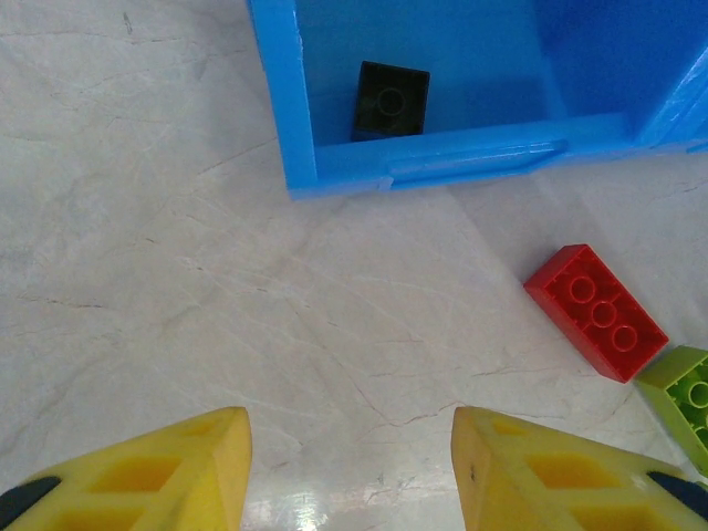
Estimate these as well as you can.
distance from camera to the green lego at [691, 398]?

0.215 m

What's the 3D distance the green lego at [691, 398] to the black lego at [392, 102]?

0.208 m

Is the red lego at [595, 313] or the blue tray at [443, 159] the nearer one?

The blue tray

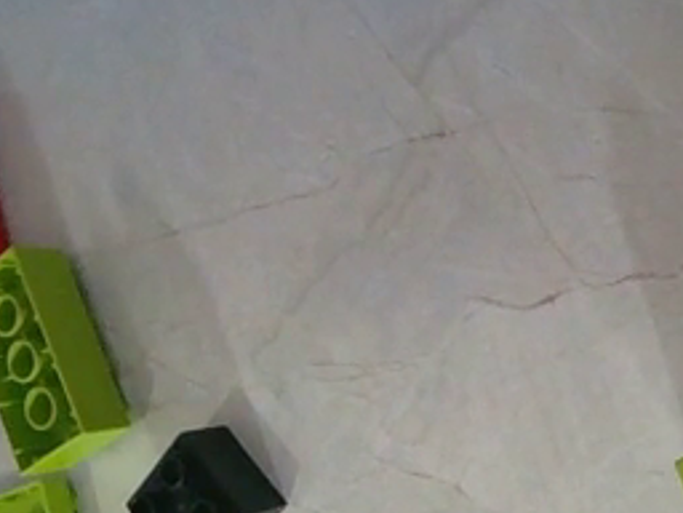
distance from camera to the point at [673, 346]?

0.245 m

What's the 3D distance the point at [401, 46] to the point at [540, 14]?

0.041 m

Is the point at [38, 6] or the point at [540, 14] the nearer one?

The point at [540, 14]

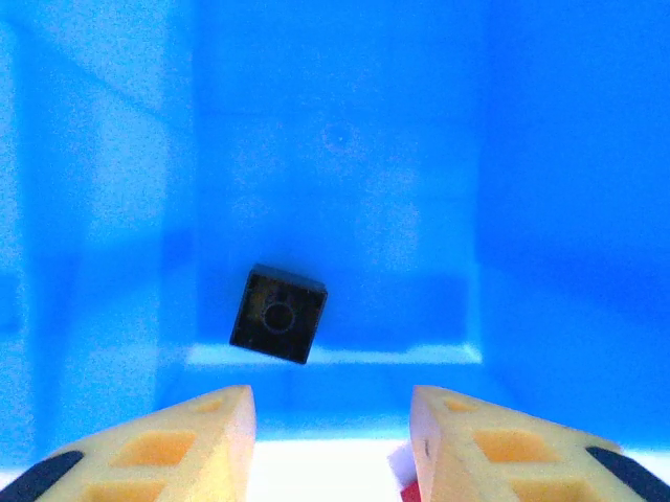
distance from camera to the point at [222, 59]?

0.169 m

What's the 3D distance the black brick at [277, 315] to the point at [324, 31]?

0.119 m

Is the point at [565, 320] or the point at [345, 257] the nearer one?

The point at [565, 320]

